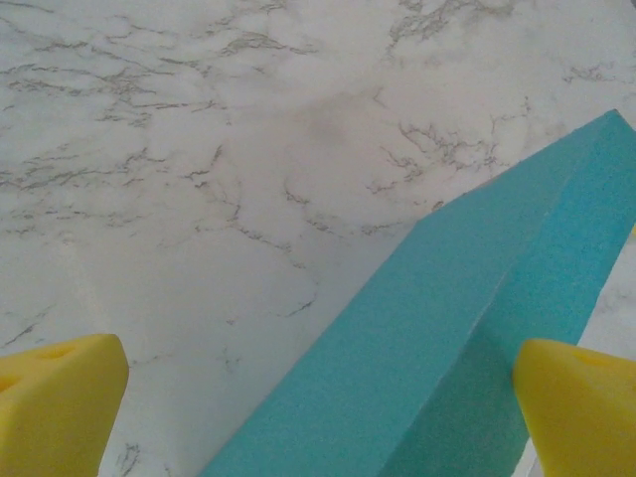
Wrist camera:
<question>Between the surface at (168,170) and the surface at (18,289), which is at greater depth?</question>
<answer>surface at (168,170)</answer>
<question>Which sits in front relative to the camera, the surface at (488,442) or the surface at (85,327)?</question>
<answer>surface at (488,442)</answer>
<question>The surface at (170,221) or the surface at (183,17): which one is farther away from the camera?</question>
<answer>surface at (183,17)</answer>
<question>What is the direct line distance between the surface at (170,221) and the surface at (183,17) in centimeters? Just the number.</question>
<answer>12.8</answer>
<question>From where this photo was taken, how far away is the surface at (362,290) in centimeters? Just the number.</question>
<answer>22.4</answer>
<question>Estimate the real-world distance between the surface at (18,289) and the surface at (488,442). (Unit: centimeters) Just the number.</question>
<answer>19.0</answer>
